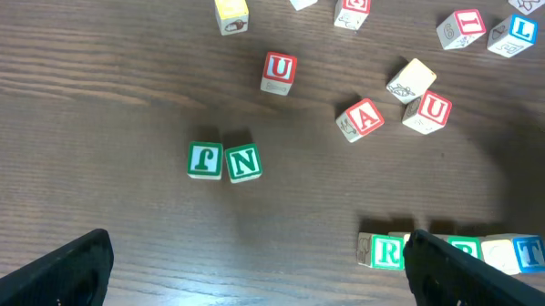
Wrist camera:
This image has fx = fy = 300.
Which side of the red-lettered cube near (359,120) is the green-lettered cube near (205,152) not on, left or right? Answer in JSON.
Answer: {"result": "right"}
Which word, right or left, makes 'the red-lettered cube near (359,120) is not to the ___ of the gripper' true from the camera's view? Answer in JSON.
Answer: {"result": "left"}
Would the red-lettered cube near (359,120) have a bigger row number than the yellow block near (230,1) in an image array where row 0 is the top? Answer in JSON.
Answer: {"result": "yes"}
